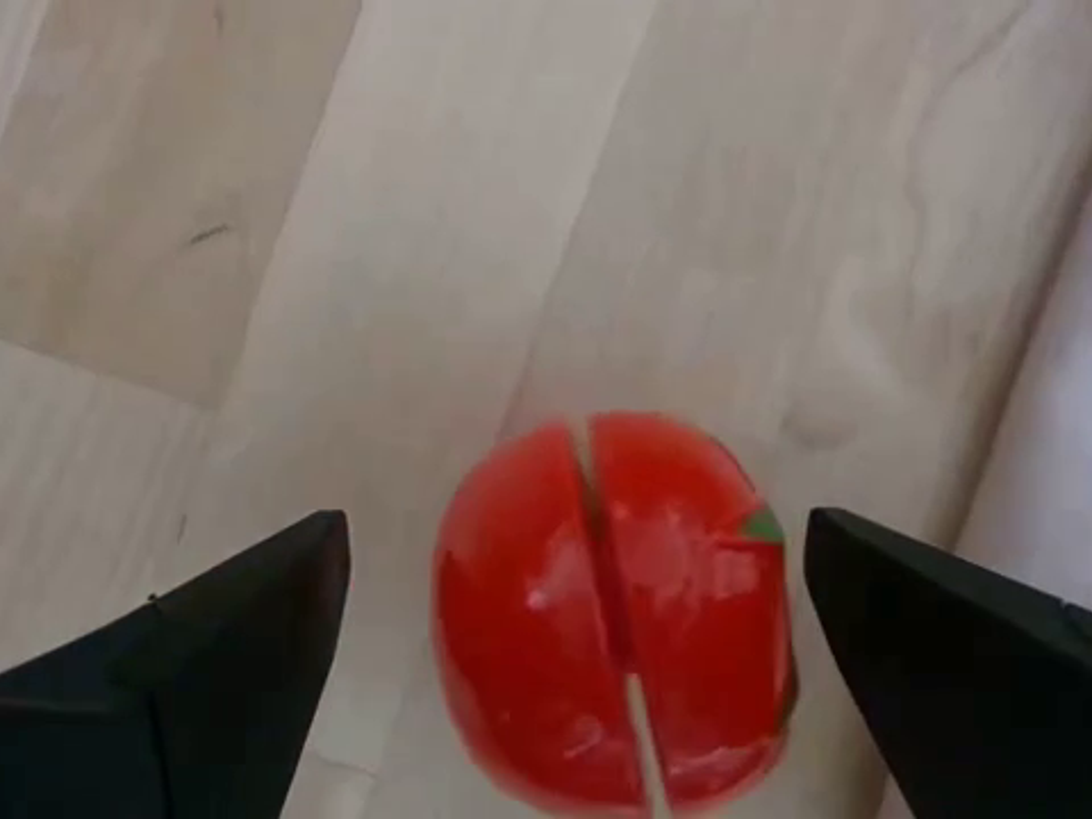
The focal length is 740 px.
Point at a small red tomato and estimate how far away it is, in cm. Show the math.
Location: (608, 556)
Opposite edges: (432, 630), (786, 600)
Span in pixels = √((786 - 432)² + (630 - 600)²) = 355 px
Actual span ≈ 4.4 cm
Distance from the camera = focal length · actual span / span in pixels = 740 · 4.4 / 355 = 9.2 cm
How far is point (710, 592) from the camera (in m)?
0.083
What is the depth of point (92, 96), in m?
0.121
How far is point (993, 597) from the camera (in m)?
0.073
